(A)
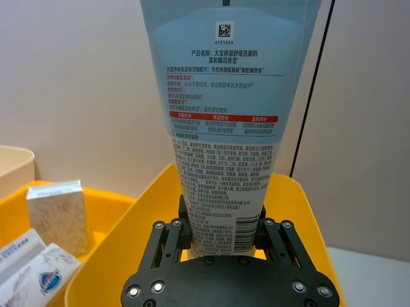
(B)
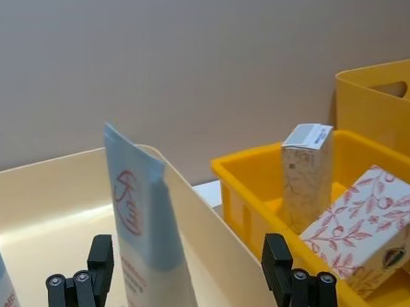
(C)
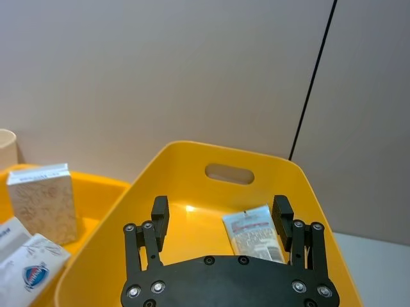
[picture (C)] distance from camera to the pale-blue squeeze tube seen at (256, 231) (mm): 345
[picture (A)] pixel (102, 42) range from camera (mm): 378
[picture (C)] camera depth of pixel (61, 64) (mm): 374
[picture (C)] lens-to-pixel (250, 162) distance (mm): 392
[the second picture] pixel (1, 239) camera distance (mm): 394
